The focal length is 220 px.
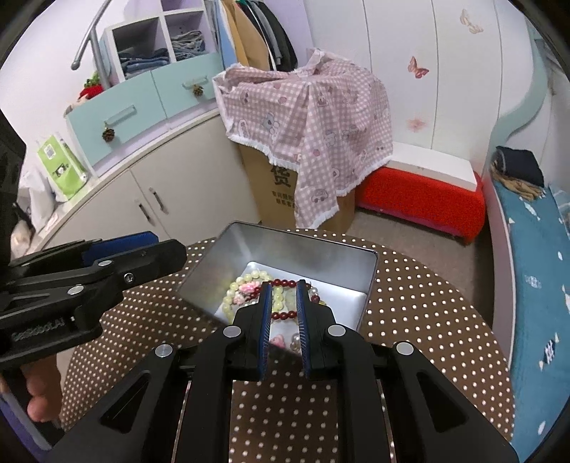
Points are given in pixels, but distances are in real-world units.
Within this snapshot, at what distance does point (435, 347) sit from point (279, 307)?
16.1cm

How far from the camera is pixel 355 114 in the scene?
775 mm

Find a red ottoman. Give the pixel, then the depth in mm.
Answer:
(420,199), 985 mm

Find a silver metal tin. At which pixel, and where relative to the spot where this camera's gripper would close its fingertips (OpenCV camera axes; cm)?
(285, 249), offset (0.3, -2.5, 8.2)

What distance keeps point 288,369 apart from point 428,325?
14.0cm

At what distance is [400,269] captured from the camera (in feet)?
0.711

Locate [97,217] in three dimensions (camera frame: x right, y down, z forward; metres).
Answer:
(-0.625, -0.067, 0.556)

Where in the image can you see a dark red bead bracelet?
(283, 315)

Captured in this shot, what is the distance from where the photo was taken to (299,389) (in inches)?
6.09

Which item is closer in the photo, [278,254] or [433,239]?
[278,254]

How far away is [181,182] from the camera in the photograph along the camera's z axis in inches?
31.87

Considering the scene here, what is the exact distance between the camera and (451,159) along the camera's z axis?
942 mm

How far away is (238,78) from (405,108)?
945 millimetres

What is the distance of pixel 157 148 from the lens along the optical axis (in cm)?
67.7

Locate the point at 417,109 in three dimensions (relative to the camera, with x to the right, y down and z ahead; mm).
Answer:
(792, -745, 938)

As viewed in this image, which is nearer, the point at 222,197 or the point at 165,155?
the point at 165,155

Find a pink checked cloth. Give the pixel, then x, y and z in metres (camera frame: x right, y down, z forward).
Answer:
(310,118), at (0.093, -0.378, 0.623)

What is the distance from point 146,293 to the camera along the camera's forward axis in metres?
0.260

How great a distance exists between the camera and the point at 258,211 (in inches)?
49.01

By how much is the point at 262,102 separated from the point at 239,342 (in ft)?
2.675

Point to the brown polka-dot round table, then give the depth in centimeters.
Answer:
(428,321), 16.8 centimeters

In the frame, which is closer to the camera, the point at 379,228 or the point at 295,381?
the point at 295,381
